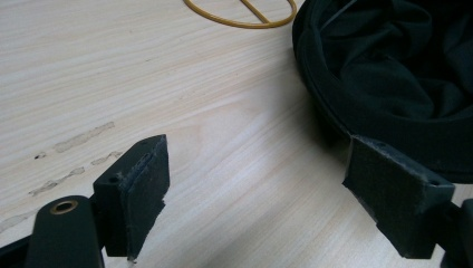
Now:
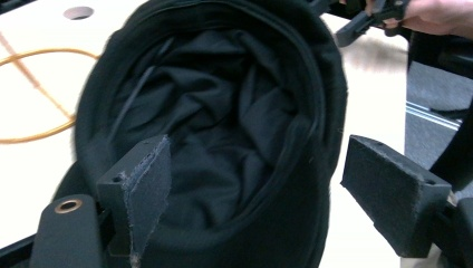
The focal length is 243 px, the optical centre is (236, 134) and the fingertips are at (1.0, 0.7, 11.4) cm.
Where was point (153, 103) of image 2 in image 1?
[358, 21]
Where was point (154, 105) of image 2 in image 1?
[358, 23]
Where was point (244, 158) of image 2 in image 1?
[441, 86]
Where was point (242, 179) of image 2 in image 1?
[438, 101]
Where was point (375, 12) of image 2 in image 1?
out of view
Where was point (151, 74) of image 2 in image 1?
out of view
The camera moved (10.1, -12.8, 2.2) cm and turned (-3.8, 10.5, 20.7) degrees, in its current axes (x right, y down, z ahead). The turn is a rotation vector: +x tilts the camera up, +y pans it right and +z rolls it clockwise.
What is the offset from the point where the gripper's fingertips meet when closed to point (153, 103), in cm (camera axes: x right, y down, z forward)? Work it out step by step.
In image 1: (358, 21)
Lens distortion: small
Without the rotation = (358, 21) rotated by (3.8, -10.5, -20.7) degrees = (262, -20)
Disparity in y = -20 - 103 = -123 px
Pixels from centre = -20 - 134 = -154 px
Depth = (focal length × move down - pixels from centre × move ahead) / disparity = (243 × (-12.8) - (-154) × 2.2) / (-123) = (-3110.4 - (-338.8)) / (-123) = -2771.6 / (-123) = 22.5 cm
Right of the camera = (x - centre x) × depth / focal length = (153 - 236) × 22.5 / 243 = -7.7 cm
Down from the camera = (y - centre y) × depth / focal length = (103 - 134) × 22.5 / 243 = -2.9 cm
Offset = (right, down, depth) - fingertips = (-7.7, -2.9, 22.5) - (1.0, 0.7, 11.4) = (-8.7, -3.6, 11.1) cm
Would closing now pinch that exact spot? no
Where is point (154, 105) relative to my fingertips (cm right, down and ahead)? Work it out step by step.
In image 1: (358, 23)
Lens distortion: small
Without the rotation = (358, 23) rotated by (3.8, -10.5, -20.7) degrees = (263, -18)
Disparity in y = -18 - 105 = -123 px
Pixels from centre = -18 - 134 = -152 px
Depth = (focal length × move down - pixels from centre × move ahead) / disparity = (243 × (-12.8) - (-152) × 2.2) / (-123) = (-3110.4 - (-334.4)) / (-123) = -2776 / (-123) = 22.6 cm
Right of the camera = (x - centre x) × depth / focal length = (154 - 236) × 22.6 / 243 = -7.6 cm
Down from the camera = (y - centre y) × depth / focal length = (105 - 134) × 22.6 / 243 = -2.7 cm
Offset = (right, down, depth) - fingertips = (-7.6, -2.7, 22.6) - (1.0, 0.7, 11.4) = (-8.6, -3.4, 11.2) cm
Would closing now pinch that exact spot? no
